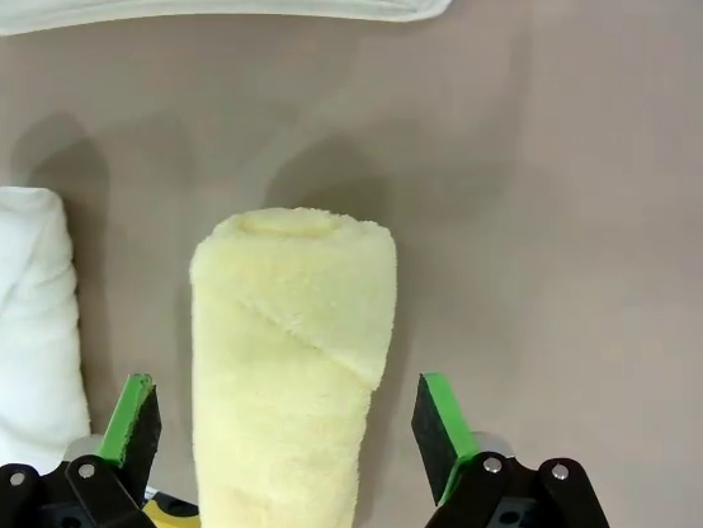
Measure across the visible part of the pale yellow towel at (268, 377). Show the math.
True size ≈ 7.5 cm
Endpoints: (192, 379), (382, 376)
Apparent size = √((382 - 192)² + (379 - 376)²) = 190 px
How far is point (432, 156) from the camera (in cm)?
18.6
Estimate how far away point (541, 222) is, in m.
0.181
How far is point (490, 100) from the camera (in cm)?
17.2
